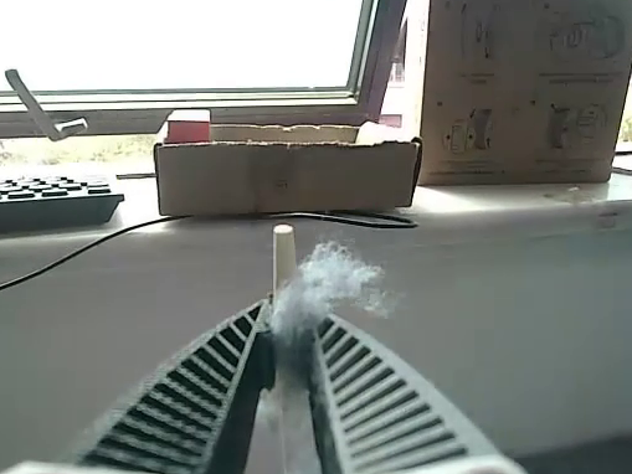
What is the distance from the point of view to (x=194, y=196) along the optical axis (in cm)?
36.7

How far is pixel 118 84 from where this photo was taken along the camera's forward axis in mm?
694

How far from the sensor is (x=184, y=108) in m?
0.696

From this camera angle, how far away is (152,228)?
0.362 m

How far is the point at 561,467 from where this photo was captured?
54.2cm

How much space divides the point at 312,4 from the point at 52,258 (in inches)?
19.11

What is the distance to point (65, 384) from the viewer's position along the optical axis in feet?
1.310

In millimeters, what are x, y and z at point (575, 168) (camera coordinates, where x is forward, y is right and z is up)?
(498, 226, 60)

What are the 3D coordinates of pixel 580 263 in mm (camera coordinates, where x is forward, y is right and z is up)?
(487, 224, -23)

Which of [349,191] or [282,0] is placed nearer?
[349,191]

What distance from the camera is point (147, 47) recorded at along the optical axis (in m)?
0.674

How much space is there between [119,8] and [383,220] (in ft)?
1.462

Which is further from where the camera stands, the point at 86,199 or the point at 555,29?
the point at 555,29

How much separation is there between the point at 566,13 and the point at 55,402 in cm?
48.6

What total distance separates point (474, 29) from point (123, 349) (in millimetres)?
361

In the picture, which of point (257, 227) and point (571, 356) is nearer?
point (257, 227)

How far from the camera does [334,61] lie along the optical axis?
74.6 cm
